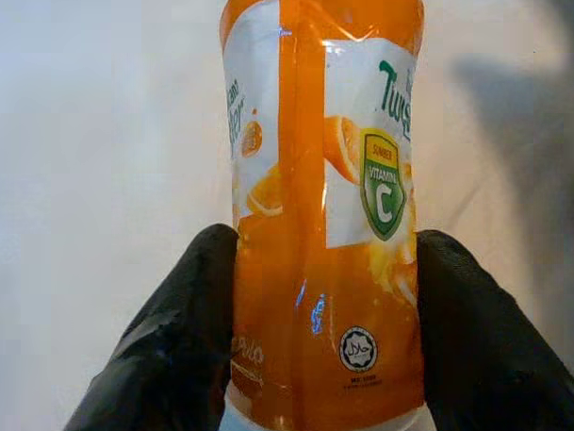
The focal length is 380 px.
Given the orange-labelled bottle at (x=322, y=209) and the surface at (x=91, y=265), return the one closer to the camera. The orange-labelled bottle at (x=322, y=209).
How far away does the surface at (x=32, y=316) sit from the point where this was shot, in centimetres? 13 cm.
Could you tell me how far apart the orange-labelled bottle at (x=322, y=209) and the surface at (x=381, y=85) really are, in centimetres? 3 cm.
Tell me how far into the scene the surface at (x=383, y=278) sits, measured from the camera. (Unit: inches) 3 in.
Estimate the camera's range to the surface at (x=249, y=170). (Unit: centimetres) 8 cm.
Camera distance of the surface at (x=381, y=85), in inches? 3 in.
